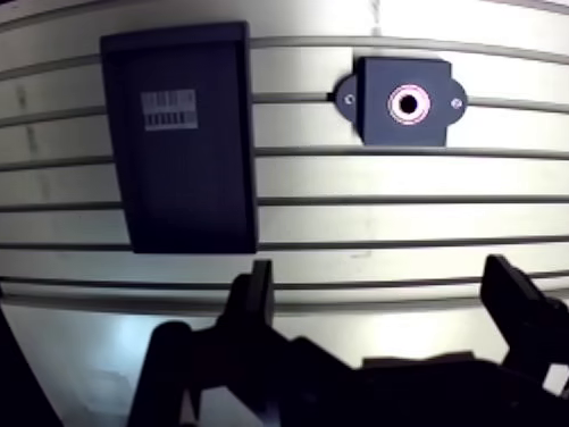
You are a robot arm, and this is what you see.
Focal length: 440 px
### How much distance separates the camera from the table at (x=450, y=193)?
16.0 in from the camera.

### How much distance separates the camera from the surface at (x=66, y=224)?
17.2 in from the camera.

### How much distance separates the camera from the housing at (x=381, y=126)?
13.9 in from the camera.

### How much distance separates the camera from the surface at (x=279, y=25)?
13.5 in from the camera.

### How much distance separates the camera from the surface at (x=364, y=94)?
13.6 in from the camera.

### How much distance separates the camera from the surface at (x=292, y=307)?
18.7 in from the camera.

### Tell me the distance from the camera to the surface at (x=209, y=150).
That's 15.3 in.

